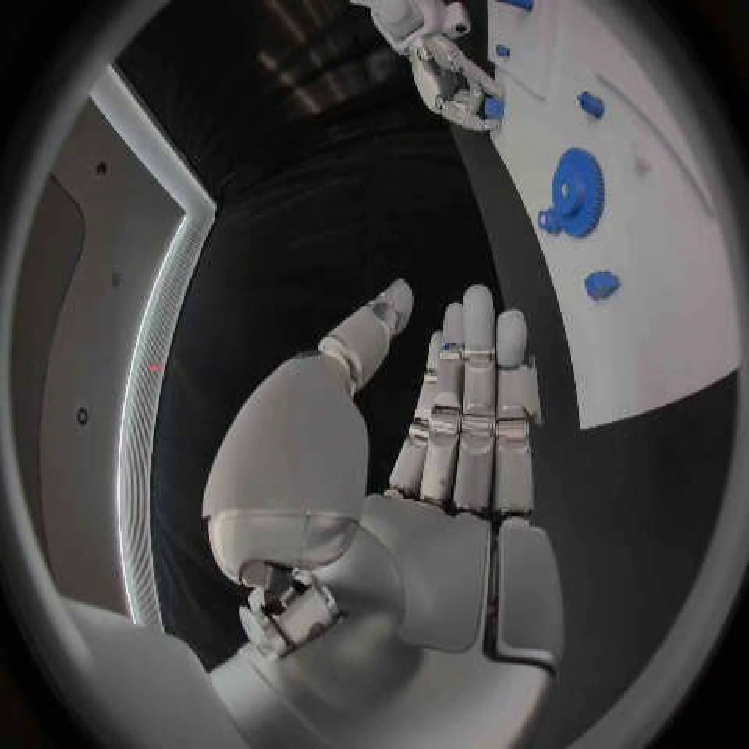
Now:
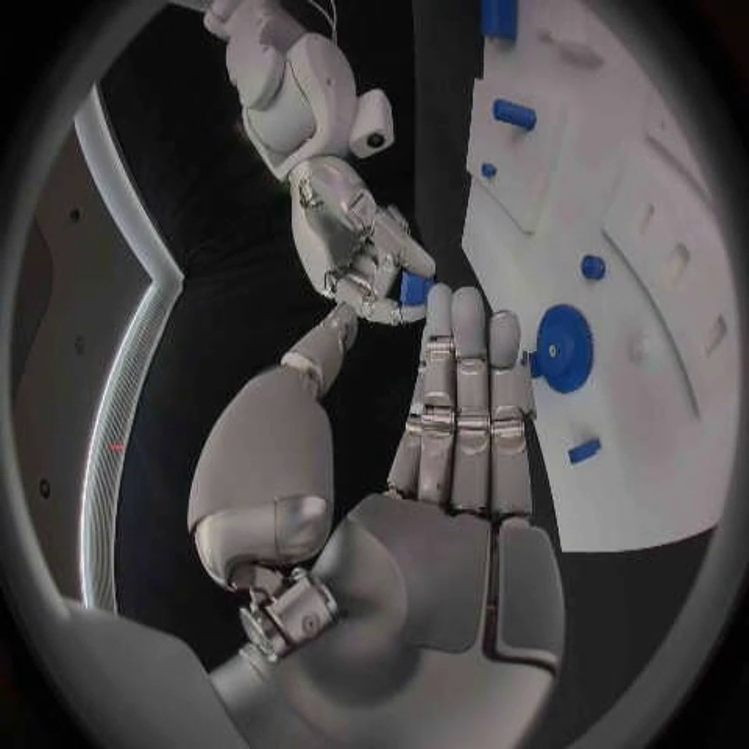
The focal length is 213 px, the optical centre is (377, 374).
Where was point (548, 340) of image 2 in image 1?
[559, 177]
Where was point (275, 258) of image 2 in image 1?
[308, 176]
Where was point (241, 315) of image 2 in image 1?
[275, 232]
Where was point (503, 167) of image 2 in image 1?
[514, 46]
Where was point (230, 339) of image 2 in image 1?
[265, 254]
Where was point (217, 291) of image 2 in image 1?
[251, 213]
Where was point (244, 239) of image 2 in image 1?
[275, 163]
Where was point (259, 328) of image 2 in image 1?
[294, 241]
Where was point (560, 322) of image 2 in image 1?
[569, 157]
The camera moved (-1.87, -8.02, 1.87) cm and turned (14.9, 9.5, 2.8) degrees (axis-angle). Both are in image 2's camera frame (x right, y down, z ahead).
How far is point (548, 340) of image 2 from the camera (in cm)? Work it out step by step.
Same point in image 1: (559, 177)
Lens distortion: too large to triangulate
Depth ≈ 14.2 cm
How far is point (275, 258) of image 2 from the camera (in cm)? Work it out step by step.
Same point in image 1: (308, 176)
Lens distortion: too large to triangulate
Depth ≈ 122.9 cm
